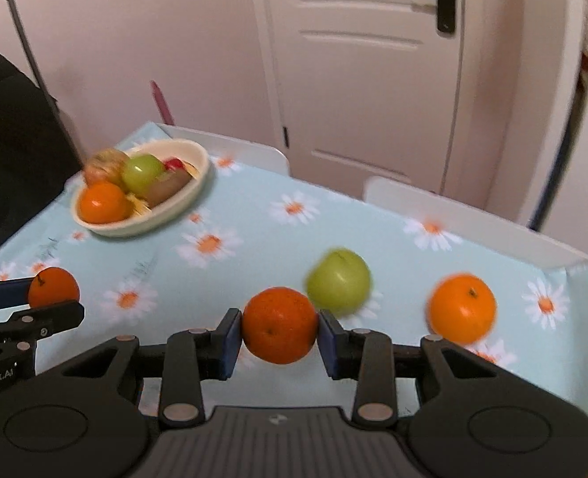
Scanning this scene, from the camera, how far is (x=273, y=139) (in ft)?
5.20

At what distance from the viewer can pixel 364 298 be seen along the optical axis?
0.808 ft

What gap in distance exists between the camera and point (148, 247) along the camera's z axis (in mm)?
349

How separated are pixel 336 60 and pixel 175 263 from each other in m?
1.11

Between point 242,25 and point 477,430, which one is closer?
point 477,430

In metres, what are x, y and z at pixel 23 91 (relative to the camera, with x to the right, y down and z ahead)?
(-0.613, -0.341, 0.509)

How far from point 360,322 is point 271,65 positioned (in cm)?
133.7

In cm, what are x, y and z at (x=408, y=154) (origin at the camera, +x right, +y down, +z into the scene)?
(45.9, -33.5, 123.7)

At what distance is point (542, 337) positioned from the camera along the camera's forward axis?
221 millimetres

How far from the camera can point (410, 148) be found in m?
1.22

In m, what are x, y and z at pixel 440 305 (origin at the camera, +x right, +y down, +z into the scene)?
(0.112, 0.050, 0.231)

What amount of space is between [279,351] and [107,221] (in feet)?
1.05

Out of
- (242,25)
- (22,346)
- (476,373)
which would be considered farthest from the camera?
(242,25)

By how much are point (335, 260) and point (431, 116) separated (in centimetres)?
105.1

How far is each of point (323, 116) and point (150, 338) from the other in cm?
127.7

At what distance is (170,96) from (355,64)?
68.4 centimetres

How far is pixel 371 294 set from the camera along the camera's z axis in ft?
0.92

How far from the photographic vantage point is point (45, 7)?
51.0 cm

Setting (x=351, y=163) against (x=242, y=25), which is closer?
(x=242, y=25)

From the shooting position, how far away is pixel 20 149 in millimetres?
509

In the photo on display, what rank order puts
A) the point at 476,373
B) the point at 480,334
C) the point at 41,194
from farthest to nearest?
the point at 41,194 → the point at 480,334 → the point at 476,373

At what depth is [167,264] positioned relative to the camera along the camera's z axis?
0.33 m

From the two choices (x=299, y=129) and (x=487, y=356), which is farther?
(x=299, y=129)
